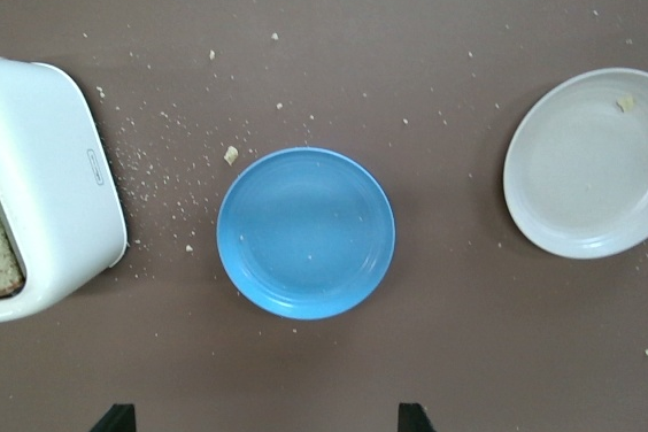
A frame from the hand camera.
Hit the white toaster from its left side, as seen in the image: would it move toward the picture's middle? yes
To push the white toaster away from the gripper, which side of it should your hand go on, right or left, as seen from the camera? right
